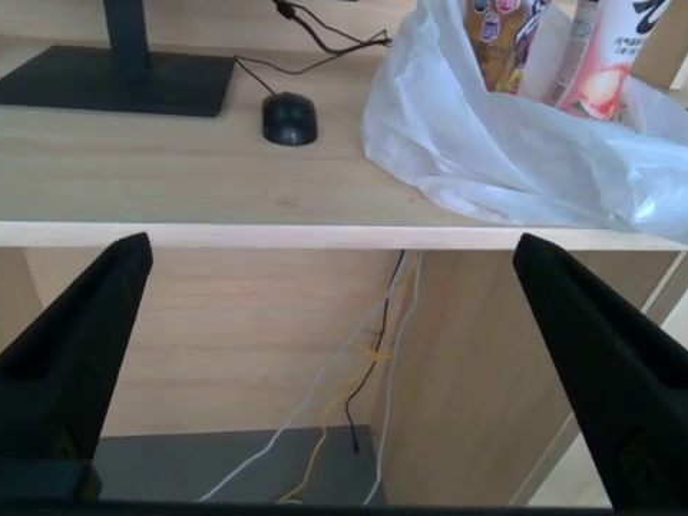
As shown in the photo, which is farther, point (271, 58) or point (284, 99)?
point (271, 58)

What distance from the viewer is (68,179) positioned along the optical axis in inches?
12.81

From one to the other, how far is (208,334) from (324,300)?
0.853 feet

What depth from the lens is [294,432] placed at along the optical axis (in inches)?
47.19

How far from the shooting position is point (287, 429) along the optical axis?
120.3 cm

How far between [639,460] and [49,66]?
1.977 ft

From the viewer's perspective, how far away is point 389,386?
3.549 feet

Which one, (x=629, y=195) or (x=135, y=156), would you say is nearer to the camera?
(x=629, y=195)

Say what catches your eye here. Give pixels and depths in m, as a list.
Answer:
- counter (132, 158): 0.366 m

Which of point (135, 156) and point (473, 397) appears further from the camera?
point (473, 397)

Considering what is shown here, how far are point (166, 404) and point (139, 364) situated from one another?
15.5 centimetres

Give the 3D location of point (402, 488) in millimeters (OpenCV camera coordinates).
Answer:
(122, 498, 1026)

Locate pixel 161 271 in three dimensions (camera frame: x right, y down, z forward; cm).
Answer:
(-35.0, 2.7, 87.1)

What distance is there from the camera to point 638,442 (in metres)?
0.086

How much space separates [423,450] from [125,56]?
0.822 m

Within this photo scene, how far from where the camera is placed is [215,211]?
0.316 m

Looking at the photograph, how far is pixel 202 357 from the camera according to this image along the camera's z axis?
40.43 inches

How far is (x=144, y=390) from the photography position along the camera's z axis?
1.058 metres
